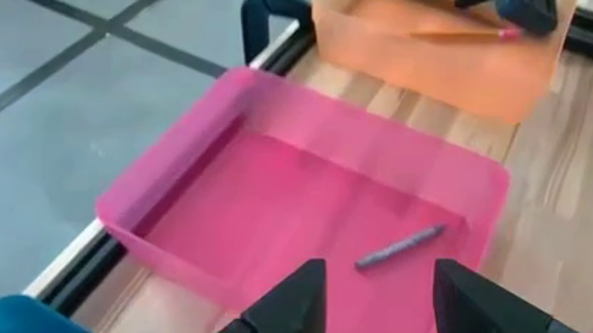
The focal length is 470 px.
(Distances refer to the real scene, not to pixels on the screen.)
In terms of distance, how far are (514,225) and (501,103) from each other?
0.14m

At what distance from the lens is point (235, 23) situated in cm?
215.3

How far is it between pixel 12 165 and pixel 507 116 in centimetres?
163.5

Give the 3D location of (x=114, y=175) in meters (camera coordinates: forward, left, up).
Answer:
(1.594, 0.589, -0.032)

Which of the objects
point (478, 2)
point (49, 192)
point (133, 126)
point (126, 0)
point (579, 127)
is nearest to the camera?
point (579, 127)

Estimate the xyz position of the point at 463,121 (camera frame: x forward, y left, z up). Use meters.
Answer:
(0.478, -0.175, 0.047)

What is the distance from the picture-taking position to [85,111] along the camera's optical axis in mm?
1797

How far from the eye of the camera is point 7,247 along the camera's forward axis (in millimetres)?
1424

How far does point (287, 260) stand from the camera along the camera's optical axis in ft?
1.24

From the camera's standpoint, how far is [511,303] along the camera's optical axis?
0.252ft

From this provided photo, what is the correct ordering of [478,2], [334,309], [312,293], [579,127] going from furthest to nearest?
[478,2] > [579,127] > [334,309] > [312,293]

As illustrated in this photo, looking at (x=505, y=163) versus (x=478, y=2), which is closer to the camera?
(x=505, y=163)

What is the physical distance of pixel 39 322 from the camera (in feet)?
1.00

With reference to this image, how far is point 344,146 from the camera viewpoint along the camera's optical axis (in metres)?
0.43

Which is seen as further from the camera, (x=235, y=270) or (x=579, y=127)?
(x=579, y=127)

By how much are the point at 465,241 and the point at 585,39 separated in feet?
1.12

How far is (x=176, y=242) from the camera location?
38.9cm

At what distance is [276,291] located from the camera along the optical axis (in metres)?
0.09

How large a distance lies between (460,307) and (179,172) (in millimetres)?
360

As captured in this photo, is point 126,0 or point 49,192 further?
point 126,0

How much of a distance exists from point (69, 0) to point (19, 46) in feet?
1.18

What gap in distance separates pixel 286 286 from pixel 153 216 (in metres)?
0.33

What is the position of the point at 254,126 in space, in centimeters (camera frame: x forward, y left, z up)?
(46.9, 4.0, 3.9)
